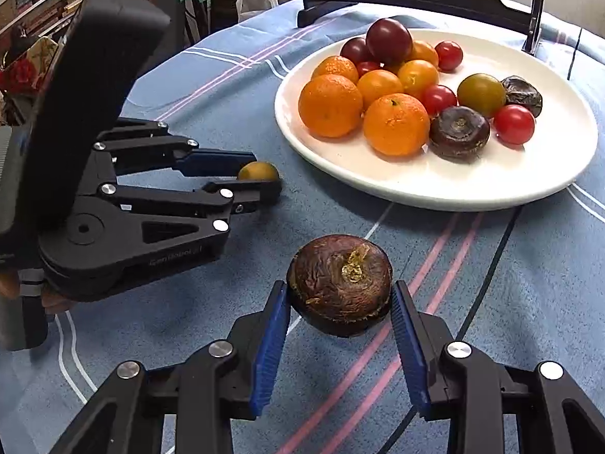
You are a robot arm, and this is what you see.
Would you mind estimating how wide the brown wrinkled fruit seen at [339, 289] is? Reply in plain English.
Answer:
The width of the brown wrinkled fruit seen at [339, 289] is 41 millimeters.
